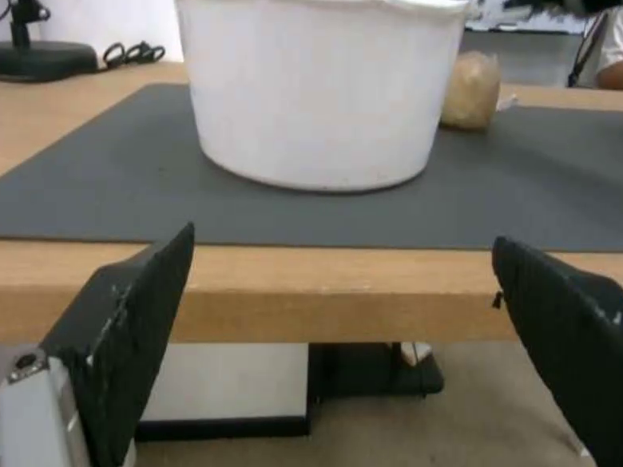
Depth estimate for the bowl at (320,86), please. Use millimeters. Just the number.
242
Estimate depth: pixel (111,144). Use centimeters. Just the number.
33.7
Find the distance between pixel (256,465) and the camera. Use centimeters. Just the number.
102.8
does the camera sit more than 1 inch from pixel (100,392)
Yes.
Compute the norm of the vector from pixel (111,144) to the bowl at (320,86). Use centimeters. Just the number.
20.3
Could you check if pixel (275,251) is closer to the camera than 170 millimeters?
No.
